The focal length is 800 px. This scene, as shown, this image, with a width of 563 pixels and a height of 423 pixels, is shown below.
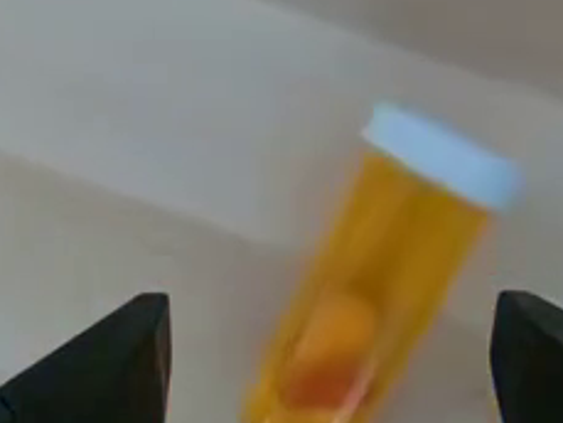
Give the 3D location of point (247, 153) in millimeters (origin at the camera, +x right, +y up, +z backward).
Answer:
(-7, 11, -153)

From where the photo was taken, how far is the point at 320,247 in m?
0.15

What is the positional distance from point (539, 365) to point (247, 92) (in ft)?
0.27

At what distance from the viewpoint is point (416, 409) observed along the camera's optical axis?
15.9cm

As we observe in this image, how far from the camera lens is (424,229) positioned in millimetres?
143

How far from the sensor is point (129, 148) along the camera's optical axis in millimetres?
155

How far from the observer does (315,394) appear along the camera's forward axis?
14.8 centimetres

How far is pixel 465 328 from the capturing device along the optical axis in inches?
6.12

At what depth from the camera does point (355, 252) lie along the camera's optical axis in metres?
0.14

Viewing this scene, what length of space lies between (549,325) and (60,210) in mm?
100

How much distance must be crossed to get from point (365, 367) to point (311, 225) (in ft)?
0.09

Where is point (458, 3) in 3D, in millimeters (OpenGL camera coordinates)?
(32, 38, -145)

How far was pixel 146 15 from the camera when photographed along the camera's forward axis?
0.15m

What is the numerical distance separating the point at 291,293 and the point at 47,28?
0.07m

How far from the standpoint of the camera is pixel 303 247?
0.15m

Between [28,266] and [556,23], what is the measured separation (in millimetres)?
112

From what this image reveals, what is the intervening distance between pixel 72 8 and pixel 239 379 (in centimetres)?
8.0

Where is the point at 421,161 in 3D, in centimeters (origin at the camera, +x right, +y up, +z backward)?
(2.5, 0.9, -14.3)
